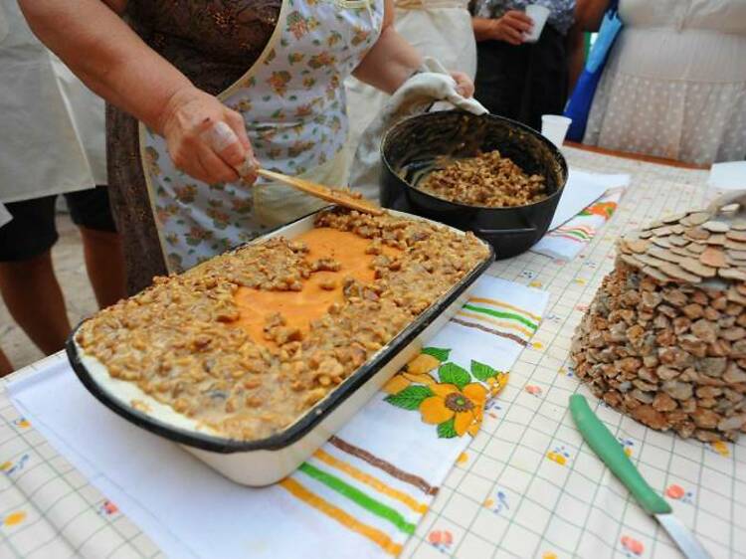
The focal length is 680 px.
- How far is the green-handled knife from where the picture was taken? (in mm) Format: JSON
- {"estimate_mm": 544}
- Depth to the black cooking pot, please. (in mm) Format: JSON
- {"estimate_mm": 901}
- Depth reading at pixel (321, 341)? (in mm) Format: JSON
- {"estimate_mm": 584}
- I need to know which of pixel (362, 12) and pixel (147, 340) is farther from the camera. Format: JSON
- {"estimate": "pixel (362, 12)"}
